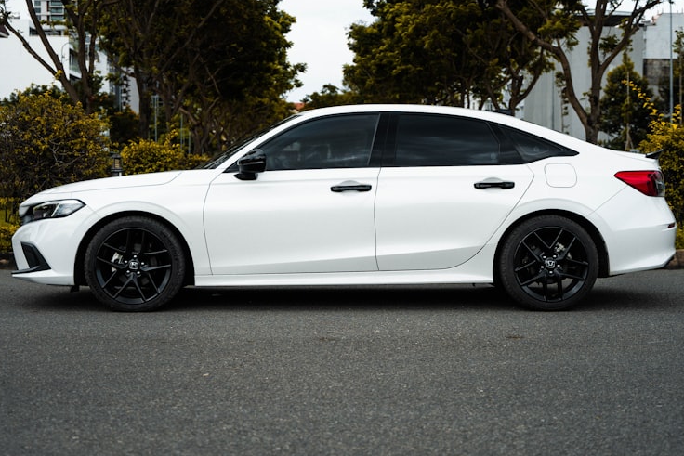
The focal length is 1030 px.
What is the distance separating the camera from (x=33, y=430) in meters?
4.14

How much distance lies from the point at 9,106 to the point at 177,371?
27.3 feet

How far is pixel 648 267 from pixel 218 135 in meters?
56.0

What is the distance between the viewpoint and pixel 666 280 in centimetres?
949

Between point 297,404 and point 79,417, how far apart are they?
3.05 ft

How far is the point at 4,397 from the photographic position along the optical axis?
185 inches

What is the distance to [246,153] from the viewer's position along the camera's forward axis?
7413 millimetres

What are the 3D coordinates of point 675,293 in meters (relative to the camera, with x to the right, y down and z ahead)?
(2.72, 0.54, 8.39)

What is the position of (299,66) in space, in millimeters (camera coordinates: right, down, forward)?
(-2213, -8464, 53783)

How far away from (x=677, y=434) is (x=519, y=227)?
331 cm

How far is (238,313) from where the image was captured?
736 cm

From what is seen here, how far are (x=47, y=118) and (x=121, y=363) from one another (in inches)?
304

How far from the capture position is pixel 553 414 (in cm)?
437

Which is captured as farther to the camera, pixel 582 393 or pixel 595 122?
pixel 595 122

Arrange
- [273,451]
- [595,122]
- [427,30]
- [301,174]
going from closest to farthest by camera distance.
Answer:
1. [273,451]
2. [301,174]
3. [595,122]
4. [427,30]

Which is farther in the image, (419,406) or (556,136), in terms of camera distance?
(556,136)

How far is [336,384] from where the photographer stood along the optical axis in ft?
16.3

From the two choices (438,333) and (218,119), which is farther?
(218,119)

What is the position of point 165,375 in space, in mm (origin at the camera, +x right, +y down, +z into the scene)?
(-879, 737, 5165)

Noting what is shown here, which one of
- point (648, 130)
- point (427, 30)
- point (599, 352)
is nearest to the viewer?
point (599, 352)

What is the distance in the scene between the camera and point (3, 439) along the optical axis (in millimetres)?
4011

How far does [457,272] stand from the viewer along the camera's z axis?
7.32 meters

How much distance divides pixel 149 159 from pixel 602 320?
37.6 feet
